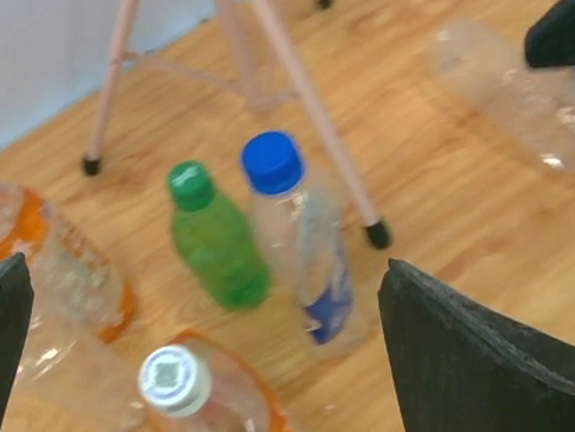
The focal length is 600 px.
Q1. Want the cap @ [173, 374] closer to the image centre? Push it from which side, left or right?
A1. left

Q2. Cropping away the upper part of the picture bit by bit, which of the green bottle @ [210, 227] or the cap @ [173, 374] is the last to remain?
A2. the cap

